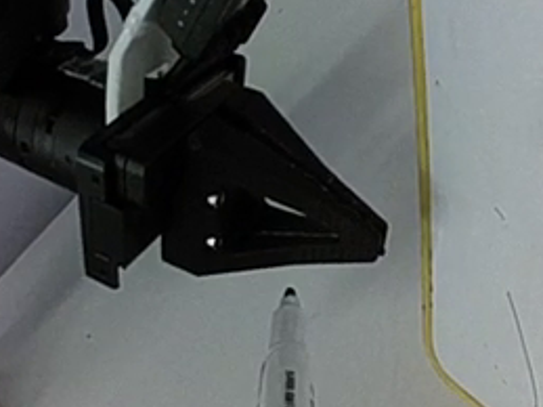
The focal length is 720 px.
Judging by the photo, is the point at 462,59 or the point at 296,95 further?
the point at 296,95

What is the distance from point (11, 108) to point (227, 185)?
100mm

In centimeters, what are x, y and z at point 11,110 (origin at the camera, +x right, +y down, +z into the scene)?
(-10.8, -3.7, 28.5)

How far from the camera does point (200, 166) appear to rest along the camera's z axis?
0.852ft

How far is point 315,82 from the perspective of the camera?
1.807 ft

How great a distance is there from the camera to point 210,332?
0.466 metres

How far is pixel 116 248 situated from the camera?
0.866 ft

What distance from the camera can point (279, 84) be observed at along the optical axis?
1.875 ft

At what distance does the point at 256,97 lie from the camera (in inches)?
11.04

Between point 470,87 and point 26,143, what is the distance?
0.582 ft

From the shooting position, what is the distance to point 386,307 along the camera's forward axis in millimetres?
405

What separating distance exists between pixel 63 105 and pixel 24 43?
0.031 m

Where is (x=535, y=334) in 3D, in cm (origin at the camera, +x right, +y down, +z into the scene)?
(9.7, 5.0, 25.4)

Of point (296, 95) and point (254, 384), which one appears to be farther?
point (296, 95)

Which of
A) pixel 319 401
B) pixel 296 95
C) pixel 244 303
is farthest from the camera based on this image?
pixel 296 95

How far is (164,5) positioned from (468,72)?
4.08 inches

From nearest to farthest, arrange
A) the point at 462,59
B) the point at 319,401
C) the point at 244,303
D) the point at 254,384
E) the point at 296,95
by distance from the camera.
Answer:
the point at 462,59 → the point at 319,401 → the point at 254,384 → the point at 244,303 → the point at 296,95

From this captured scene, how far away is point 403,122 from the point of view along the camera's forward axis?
0.477 m

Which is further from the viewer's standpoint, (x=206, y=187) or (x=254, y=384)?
(x=254, y=384)

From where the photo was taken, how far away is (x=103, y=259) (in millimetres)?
269

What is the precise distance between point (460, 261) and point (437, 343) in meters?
0.064

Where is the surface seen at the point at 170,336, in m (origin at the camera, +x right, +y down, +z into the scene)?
(-0.068, 0.091, 0.482)
